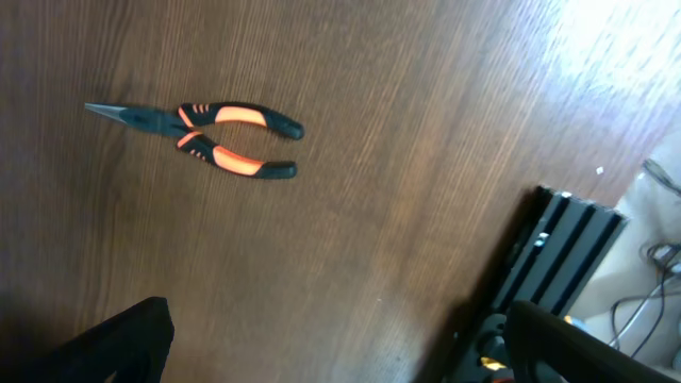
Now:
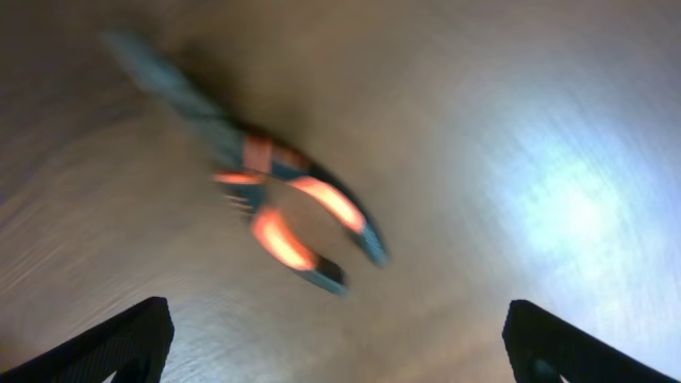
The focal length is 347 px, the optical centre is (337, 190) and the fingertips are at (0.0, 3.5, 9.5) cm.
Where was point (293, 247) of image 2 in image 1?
[245, 162]
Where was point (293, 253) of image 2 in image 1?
[248, 166]
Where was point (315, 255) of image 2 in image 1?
[263, 160]
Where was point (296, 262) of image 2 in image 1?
[253, 170]
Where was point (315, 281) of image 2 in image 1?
[272, 176]
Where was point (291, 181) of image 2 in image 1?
[215, 120]
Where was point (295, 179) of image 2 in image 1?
[215, 117]
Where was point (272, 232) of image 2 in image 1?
[226, 160]
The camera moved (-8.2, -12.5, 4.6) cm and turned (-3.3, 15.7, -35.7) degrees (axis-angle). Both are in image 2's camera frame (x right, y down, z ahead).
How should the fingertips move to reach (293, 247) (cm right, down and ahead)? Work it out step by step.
In image 1: (245, 162)
Lens distortion: small
Without the rotation = (245, 162) rotated by (3.3, -15.7, 35.7) degrees = (184, 53)
Shift in y = 53 − 247 = -194 px
Pixels from centre = 53 − 190 = -137 px
Depth = (focal length × move down − pixels from centre × move ahead) ÷ shift = (347 × (-12.5) − (-137) × 4.6) ÷ (-194) = (-4337.5 − (-630.2)) ÷ (-194) = -3707.3 ÷ (-194) = 19.1 cm
Right of the camera = (x − centre x) × depth ÷ focal length = (293 − 337) × 19.1 ÷ 347 = -2.4 cm
Down from the camera = (y − centre y) × depth ÷ focal length = (247 − 190) × 19.1 ÷ 347 = 3.1 cm
From the fingertips = (right, down, depth) − fingertips = (-2.4, 3.1, 19.1) − (0.0, 3.5, 9.5) = (-2.4, -0.4, 9.6) cm
Is that point where the fingertips would close? no
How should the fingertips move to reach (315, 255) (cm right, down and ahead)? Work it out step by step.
In image 1: (263, 160)
Lens distortion: small
Without the rotation = (263, 160) rotated by (3.3, -15.7, 35.7) degrees = (203, 65)
Shift in y = 65 − 255 = -190 px
Pixels from centre = 65 − 190 = -125 px
Depth = (focal length × move down − pixels from centre × move ahead) ÷ shift = (347 × (-12.5) − (-125) × 4.6) ÷ (-190) = (-4337.5 − (-575)) ÷ (-190) = -3762.5 ÷ (-190) = 19.8 cm
Right of the camera = (x − centre x) × depth ÷ focal length = (315 − 337) × 19.8 ÷ 347 = -1.3 cm
Down from the camera = (y − centre y) × depth ÷ focal length = (255 − 190) × 19.8 ÷ 347 = 3.7 cm
From the fingertips = (right, down, depth) − fingertips = (-1.3, 3.7, 19.8) − (0.0, 3.5, 9.5) = (-1.3, 0.2, 10.3) cm
Is that point where the fingertips would close? no
